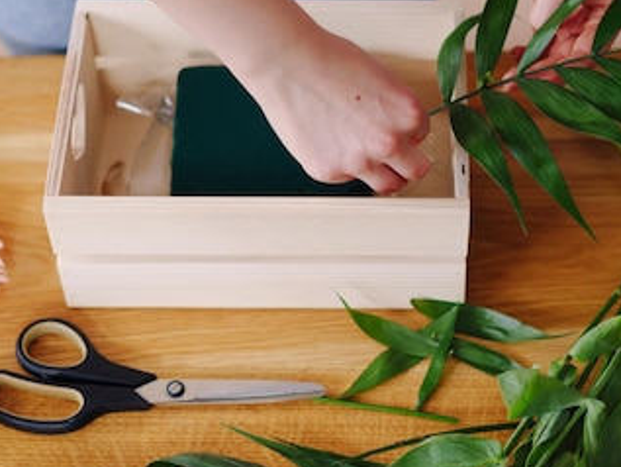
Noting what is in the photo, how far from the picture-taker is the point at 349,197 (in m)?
1.05

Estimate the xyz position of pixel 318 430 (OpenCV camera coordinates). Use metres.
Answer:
(0.01, 0.15, 1.06)

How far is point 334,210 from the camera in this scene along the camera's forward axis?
3.36 ft

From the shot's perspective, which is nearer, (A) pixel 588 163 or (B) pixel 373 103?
(B) pixel 373 103

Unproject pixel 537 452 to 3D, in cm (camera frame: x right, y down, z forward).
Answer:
(16, 15, 96)

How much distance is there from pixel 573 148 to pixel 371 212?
0.28 meters

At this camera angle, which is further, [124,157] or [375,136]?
[124,157]

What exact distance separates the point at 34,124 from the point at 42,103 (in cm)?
3

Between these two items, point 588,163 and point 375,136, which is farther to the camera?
point 588,163

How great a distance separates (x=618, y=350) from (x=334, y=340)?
230mm

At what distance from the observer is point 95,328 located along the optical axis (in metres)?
1.13

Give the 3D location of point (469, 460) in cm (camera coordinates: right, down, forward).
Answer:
(11, 16, 97)

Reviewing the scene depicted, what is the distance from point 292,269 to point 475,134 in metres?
0.18

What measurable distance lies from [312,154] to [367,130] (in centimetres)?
5

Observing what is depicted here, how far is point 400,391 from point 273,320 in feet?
0.40

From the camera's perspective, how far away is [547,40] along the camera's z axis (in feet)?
3.55

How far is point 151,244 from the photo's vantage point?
107 cm

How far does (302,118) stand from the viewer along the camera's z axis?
1013 mm

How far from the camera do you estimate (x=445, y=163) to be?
1149mm

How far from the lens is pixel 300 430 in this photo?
1.06m

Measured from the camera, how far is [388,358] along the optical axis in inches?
41.9
